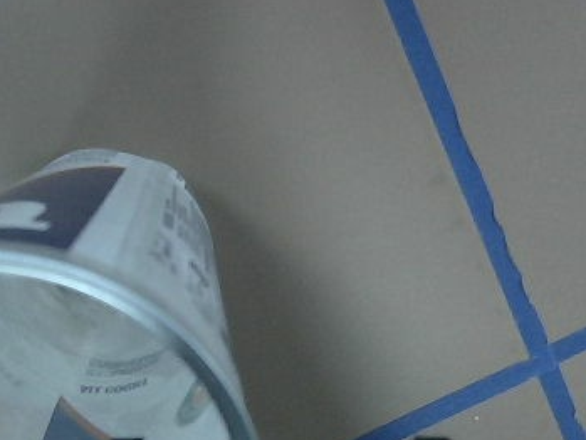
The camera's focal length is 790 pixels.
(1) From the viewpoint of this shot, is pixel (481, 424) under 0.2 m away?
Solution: no
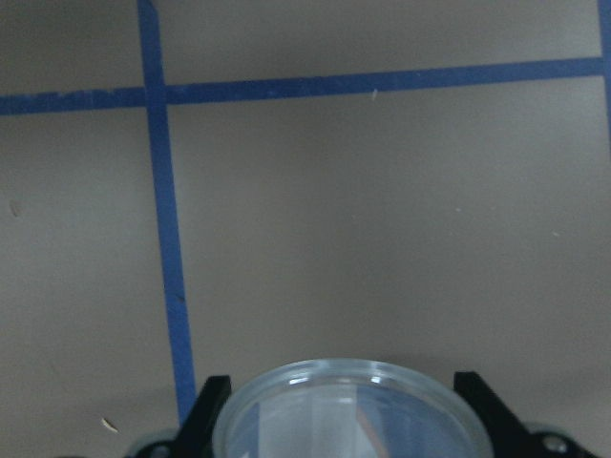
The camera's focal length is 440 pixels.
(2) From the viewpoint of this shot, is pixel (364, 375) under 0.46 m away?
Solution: yes
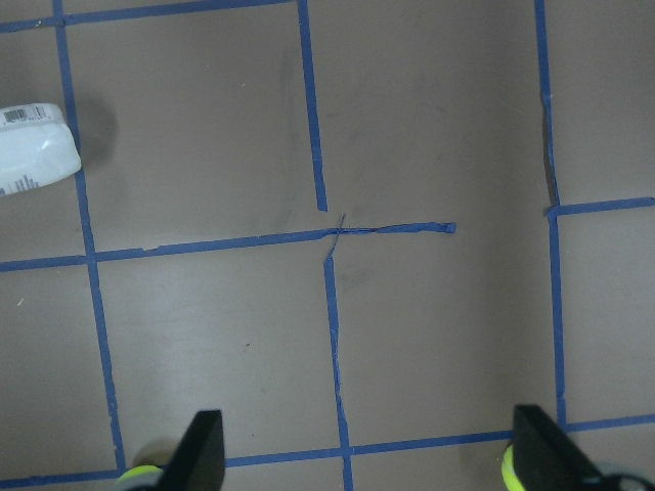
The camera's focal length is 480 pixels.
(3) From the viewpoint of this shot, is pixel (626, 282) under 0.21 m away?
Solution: no
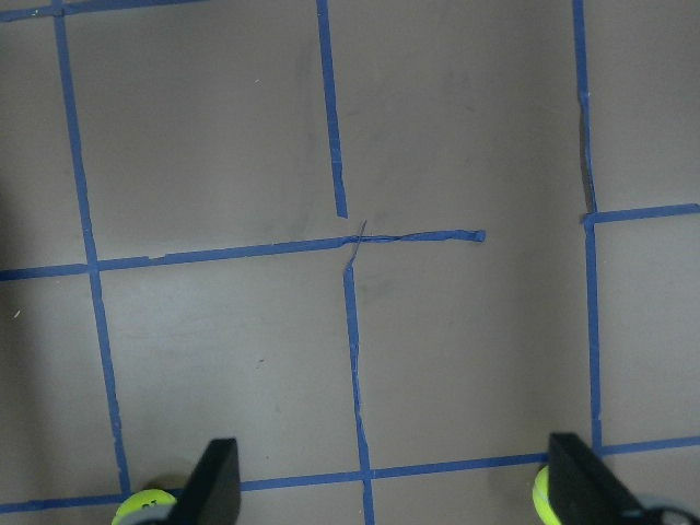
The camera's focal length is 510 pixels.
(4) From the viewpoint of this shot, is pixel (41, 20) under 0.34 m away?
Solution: no
